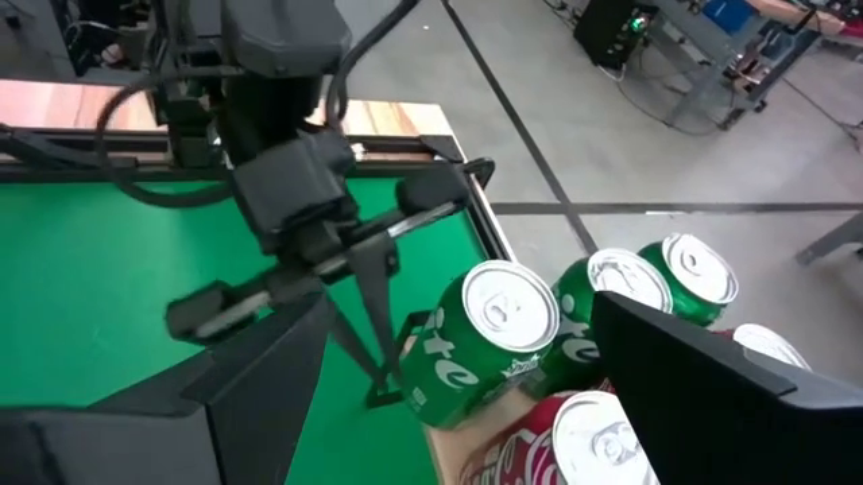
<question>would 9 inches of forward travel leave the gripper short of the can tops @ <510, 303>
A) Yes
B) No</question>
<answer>B)</answer>
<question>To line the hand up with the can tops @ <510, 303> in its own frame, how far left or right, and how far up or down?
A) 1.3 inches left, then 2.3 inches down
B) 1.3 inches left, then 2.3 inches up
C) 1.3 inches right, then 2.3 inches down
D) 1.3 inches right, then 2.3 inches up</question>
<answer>C)</answer>
